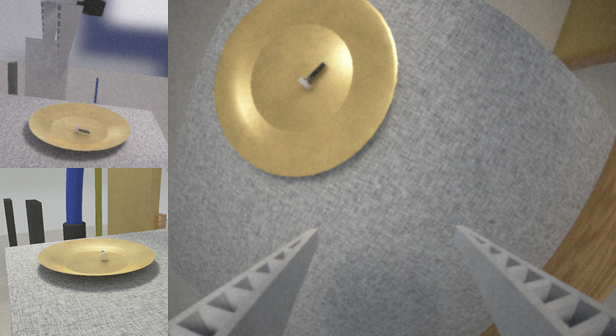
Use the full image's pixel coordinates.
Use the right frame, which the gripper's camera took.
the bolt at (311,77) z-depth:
25.6 centimeters
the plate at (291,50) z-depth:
25.9 centimeters
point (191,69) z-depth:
107.1 centimeters
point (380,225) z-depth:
31.0 centimeters
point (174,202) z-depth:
30.9 centimeters
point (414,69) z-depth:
26.9 centimeters
